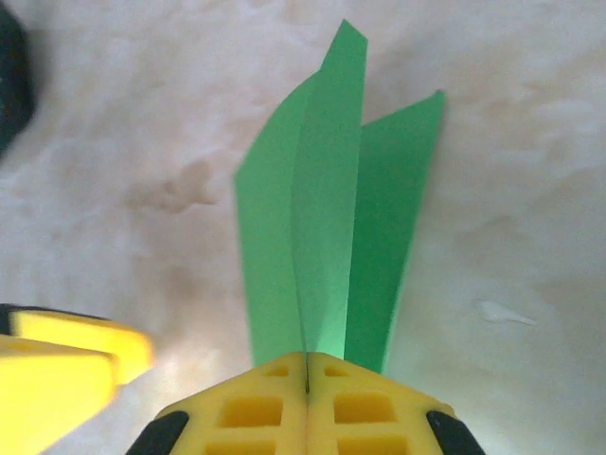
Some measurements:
in the picture how much farther away the spot at [136, 32] is than the spot at [525, 172]
[millimeters]
Approx. 133 mm
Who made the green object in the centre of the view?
The photo can't tell us who made it.
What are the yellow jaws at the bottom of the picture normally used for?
Gripping and holding things
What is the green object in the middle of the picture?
It is a folded piece of paper that looks like a paper plane.
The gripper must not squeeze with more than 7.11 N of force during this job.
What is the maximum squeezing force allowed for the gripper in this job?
The maximum squeezing force allowed is 7.11 N.
